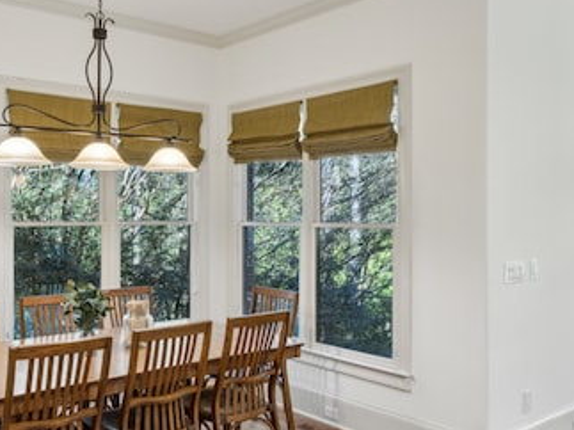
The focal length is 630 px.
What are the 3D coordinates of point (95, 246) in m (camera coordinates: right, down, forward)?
(-1.45, 0.24, 4.60)

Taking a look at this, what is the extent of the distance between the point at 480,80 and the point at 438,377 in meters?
1.73

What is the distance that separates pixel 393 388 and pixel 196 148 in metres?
2.43

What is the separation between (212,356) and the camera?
3210 millimetres

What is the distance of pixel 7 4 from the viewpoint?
4064 millimetres

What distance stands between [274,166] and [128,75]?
1.34 m

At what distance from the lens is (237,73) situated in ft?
17.0

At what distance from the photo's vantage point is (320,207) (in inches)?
183

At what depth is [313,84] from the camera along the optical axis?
4.55 meters

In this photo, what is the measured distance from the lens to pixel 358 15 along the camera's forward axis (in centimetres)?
426

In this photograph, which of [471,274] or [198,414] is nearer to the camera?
[198,414]

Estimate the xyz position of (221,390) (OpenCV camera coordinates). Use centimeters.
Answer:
(-34, 88, 313)

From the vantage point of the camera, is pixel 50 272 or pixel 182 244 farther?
pixel 182 244

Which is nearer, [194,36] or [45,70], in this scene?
[45,70]

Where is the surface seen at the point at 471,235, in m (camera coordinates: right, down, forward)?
(1.02, 0.11, 3.67)

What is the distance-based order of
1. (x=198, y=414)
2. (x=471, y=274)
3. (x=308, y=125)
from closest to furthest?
(x=198, y=414) → (x=471, y=274) → (x=308, y=125)

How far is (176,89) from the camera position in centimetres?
505

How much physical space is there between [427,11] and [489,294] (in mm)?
1698

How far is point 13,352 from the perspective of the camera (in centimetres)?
219

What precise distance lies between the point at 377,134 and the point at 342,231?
782 millimetres

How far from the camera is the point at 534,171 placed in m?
3.96

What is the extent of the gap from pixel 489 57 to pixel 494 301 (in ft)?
4.43

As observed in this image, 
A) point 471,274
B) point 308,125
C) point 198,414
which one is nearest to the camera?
point 198,414
